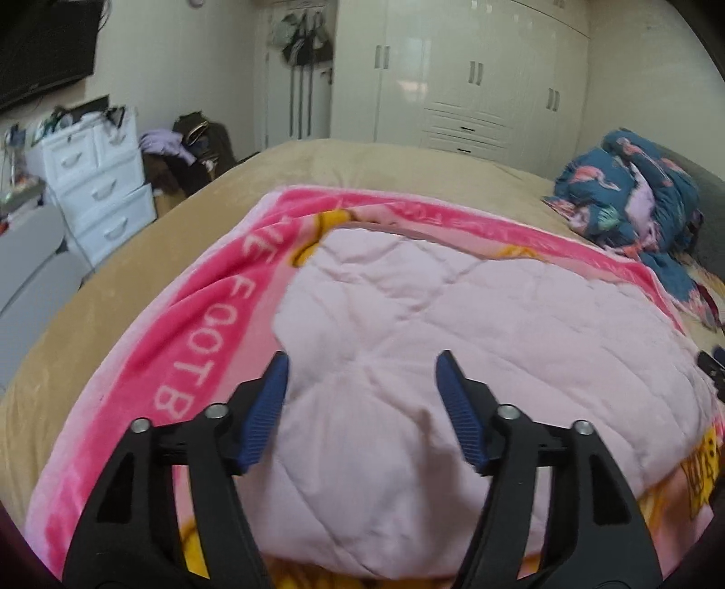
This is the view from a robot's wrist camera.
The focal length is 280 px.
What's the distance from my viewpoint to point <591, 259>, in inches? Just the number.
20.4
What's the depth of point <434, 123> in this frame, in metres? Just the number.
2.063
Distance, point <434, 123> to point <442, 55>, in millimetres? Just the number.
669
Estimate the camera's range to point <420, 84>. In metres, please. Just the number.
1.847
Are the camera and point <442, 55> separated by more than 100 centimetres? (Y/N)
Y
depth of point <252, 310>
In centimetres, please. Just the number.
30.4
